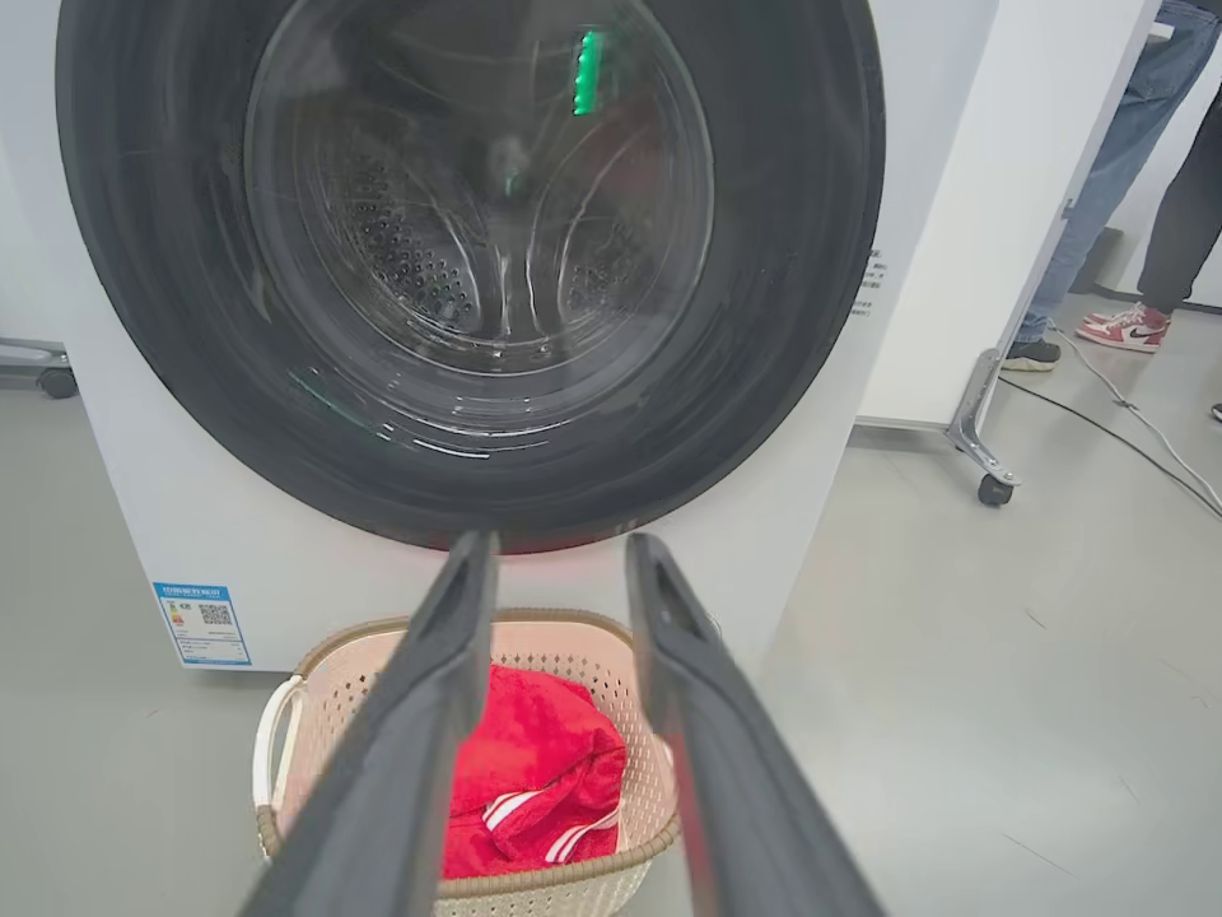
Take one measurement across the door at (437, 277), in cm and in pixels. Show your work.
True size ≈ 44.0 cm
Opposite edges: (99, 277), (861, 277)
Apparent size = 861 - 99 = 762 px
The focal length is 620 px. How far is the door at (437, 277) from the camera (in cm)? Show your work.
Distance from the camera = focal length × true size / apparent size = 620 × 44.0 / 762 = 35.8 cm
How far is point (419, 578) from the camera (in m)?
0.520
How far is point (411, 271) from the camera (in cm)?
44.2
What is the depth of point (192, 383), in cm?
39.3
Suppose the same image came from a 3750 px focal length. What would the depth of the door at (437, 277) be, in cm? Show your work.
Distance from the camera = focal length × true size / apparent size = 3750 × 44.0 / 762 = 216.5 cm
